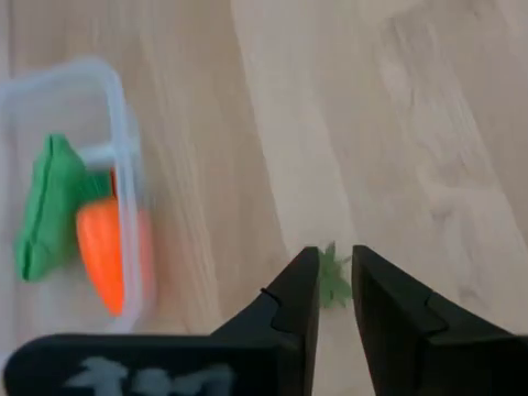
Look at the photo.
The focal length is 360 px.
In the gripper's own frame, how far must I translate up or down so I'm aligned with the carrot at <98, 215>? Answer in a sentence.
For the arm to point straight at the carrot at <98, 215>, its up/down shift in the end effector's frame is 27 mm down.
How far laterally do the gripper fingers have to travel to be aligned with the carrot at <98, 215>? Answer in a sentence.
With respect to the gripper tips, the lateral displacement of the carrot at <98, 215> is 130 mm left.
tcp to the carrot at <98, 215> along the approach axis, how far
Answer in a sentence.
The along-axis distance from the fingertips to the carrot at <98, 215> works out to 97 mm.
